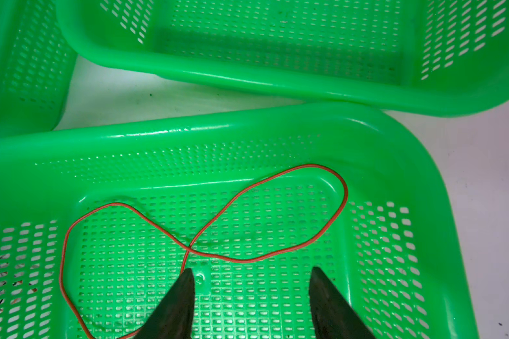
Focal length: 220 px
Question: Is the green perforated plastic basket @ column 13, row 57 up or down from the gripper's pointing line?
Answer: up

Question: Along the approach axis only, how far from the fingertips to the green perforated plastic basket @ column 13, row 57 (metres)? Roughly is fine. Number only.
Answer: 0.16

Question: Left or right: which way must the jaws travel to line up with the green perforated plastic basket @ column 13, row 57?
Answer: left

